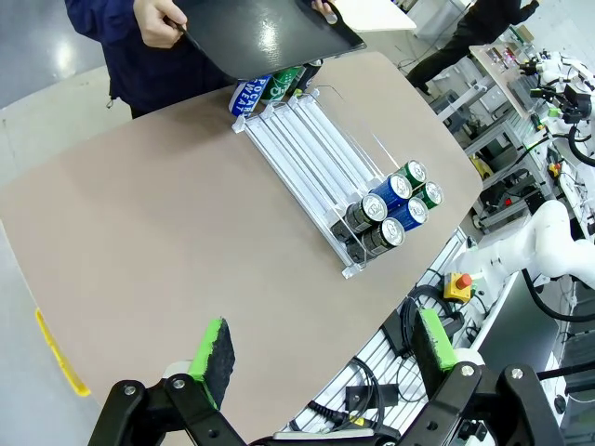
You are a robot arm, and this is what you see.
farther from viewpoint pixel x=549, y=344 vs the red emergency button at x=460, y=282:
Pixel x=549, y=344.
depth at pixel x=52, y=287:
409 mm.
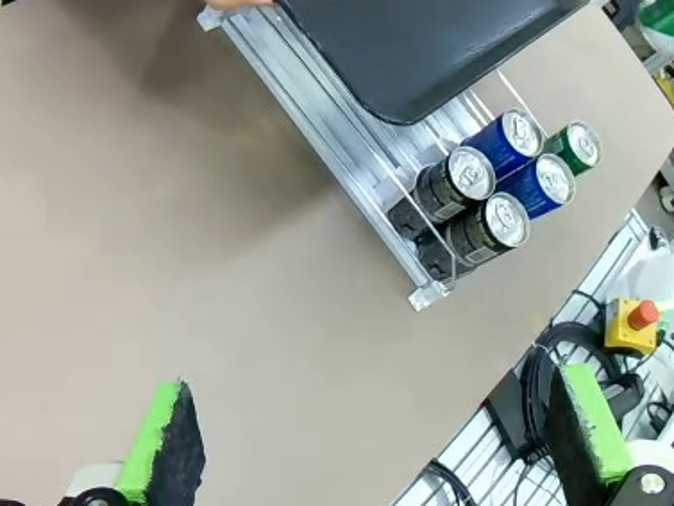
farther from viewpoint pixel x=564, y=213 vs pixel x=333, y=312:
Pixel x=564, y=213.
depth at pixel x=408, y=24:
531 mm.
